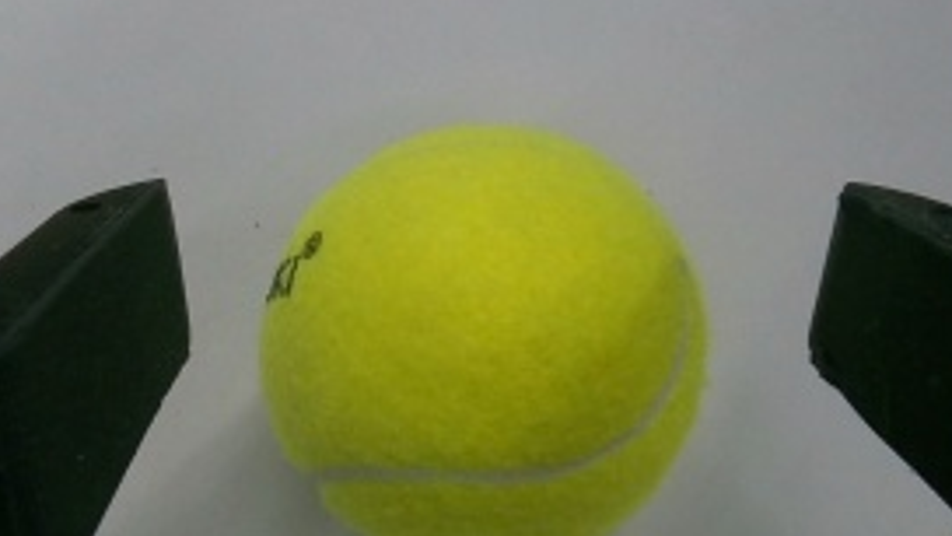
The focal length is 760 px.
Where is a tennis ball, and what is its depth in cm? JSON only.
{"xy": [484, 324], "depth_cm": 8.7}
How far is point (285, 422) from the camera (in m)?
0.10
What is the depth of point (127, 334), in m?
0.09
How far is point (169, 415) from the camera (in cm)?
13.8
